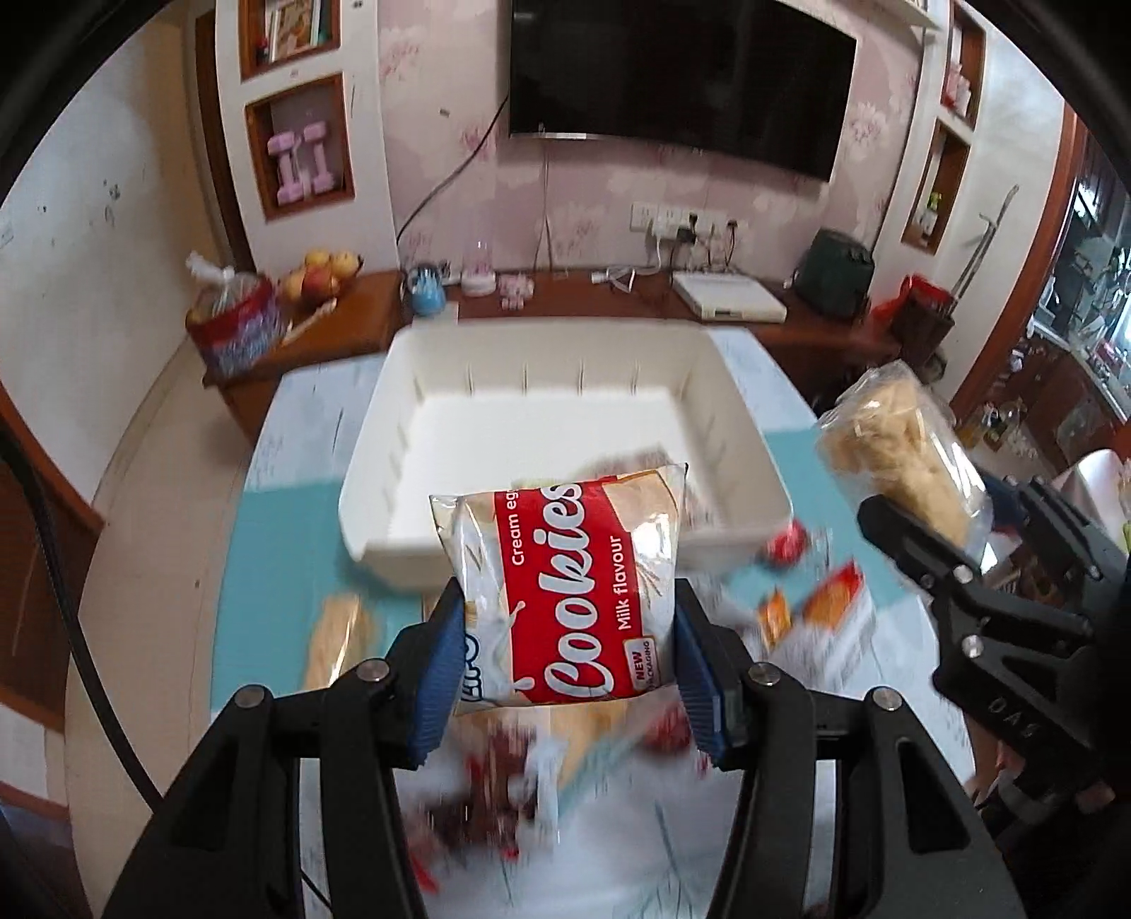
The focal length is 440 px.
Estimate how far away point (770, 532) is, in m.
0.266
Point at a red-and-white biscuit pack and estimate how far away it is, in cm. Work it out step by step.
Location: (567, 572)
Edge pixels: (466, 603), (673, 578)
Apparent size = √((673 − 466)² + (603 − 578)²) = 209 px
True size ≈ 5.1 cm
Distance from the camera = focal length × true size ÷ apparent size = 440 × 5.1 ÷ 209 = 10.7 cm
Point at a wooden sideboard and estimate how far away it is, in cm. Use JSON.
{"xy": [814, 349], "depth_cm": 120.5}
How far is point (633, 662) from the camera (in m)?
0.096
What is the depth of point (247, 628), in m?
0.287
